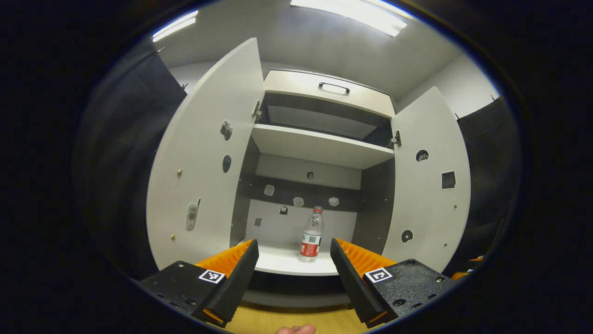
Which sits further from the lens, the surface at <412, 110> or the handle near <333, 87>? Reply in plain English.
Ranking the handle near <333, 87> and the surface at <412, 110> by depth, the farther comes out as the handle near <333, 87>.
